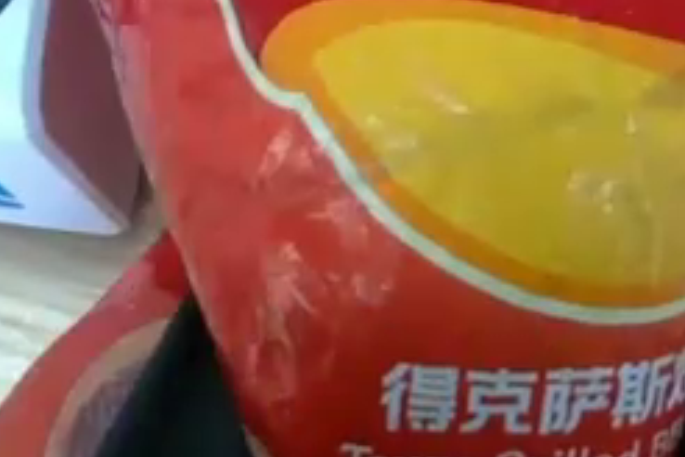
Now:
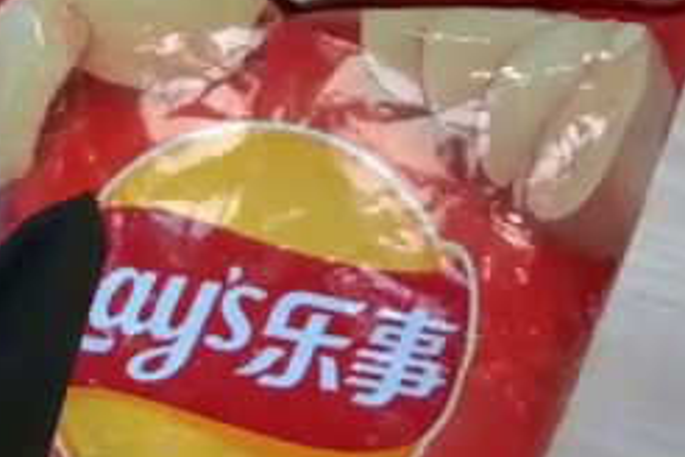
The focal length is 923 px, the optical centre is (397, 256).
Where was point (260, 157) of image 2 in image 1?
out of view
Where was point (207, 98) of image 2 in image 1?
out of view
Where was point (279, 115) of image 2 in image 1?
out of view
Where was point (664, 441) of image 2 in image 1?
out of view
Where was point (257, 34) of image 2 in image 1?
out of view
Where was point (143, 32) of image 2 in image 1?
out of view
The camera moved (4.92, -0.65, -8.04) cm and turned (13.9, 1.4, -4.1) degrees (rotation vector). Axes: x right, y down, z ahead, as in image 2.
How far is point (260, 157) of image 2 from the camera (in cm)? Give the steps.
In image 1: out of view, so can't triangulate
Depth ≈ 17.0 cm
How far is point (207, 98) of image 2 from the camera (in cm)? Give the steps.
In image 1: out of view, so can't triangulate
Depth ≈ 17.5 cm
